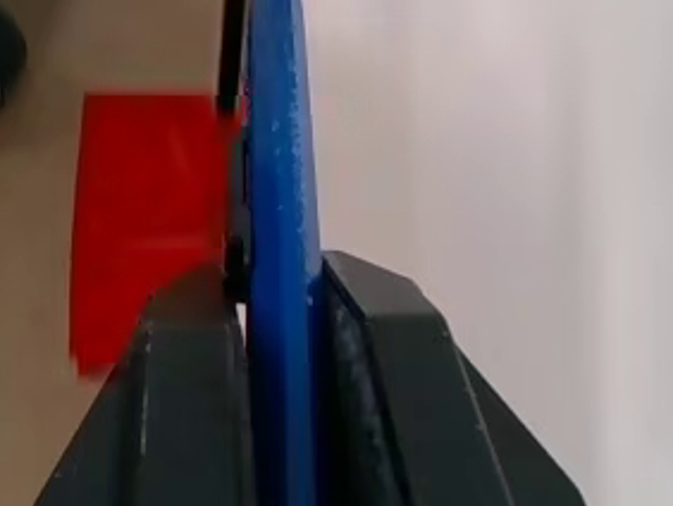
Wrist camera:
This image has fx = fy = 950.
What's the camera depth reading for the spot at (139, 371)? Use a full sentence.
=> From where the picture was taken, the spot at (139, 371) is about 0.068 m away.
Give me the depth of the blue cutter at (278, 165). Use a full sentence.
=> The blue cutter at (278, 165) appears at a camera distance of 0.089 m.
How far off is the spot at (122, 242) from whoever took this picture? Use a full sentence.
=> From the viewpoint of this photo, the spot at (122, 242) is 0.140 m away.
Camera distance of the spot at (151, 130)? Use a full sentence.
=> The distance from the camera to the spot at (151, 130) is 0.147 m.
